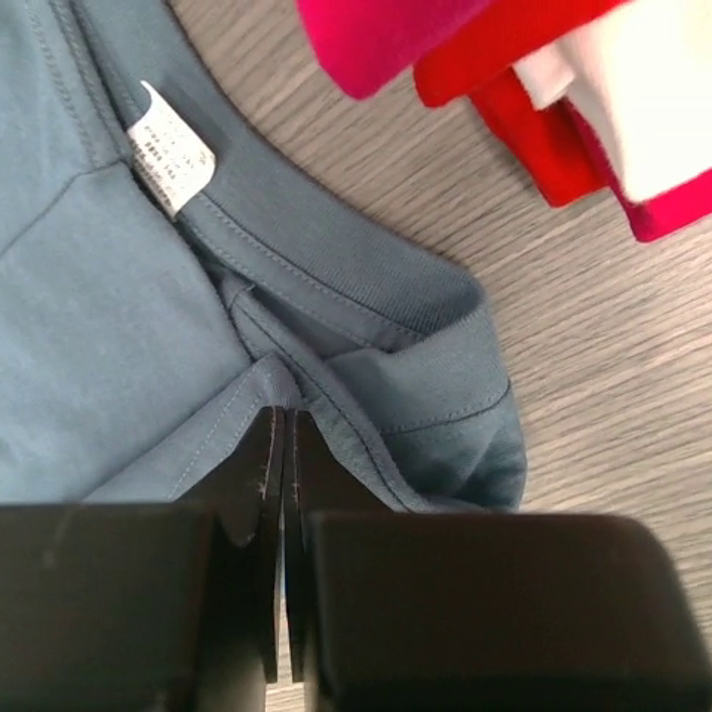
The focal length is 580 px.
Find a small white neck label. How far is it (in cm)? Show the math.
Pixel: (172, 159)
Opposite edges: (137, 169), (186, 123)
Span in pixels = √((186 − 137)² + (169 − 123)²) = 67 px
Actual span ≈ 1.9 cm
Depth = focal length × actual span / span in pixels = 580 × 1.9 / 67 = 16.4 cm
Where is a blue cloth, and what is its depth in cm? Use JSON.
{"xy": [34, 340], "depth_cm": 19.0}
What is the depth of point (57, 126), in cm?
15.9
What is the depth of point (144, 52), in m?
0.15
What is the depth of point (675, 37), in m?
0.08
